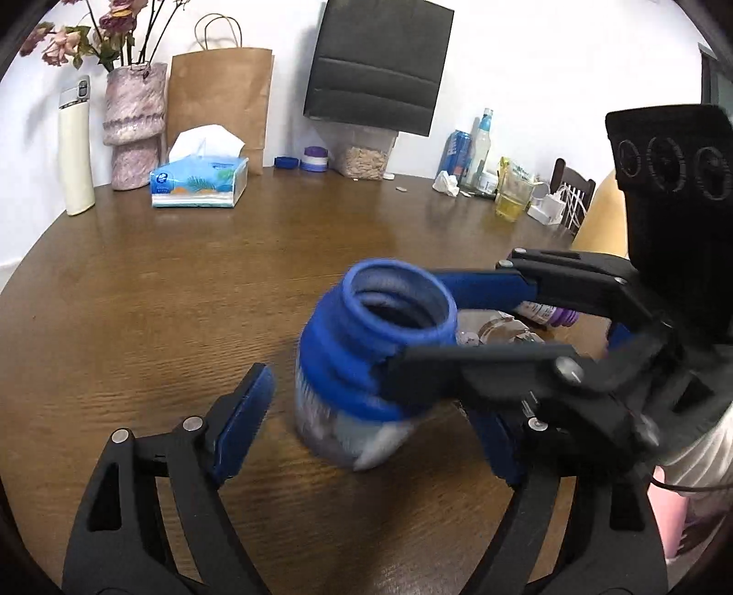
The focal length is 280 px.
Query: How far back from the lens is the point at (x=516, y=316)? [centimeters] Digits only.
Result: 27
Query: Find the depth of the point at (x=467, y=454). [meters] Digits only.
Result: 0.14
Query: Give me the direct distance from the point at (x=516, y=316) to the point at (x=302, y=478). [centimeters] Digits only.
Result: 26
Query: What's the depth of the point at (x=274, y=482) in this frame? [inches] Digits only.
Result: 4
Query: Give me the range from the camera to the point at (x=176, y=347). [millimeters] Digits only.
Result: 160
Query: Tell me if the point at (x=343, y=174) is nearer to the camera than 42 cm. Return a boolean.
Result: False
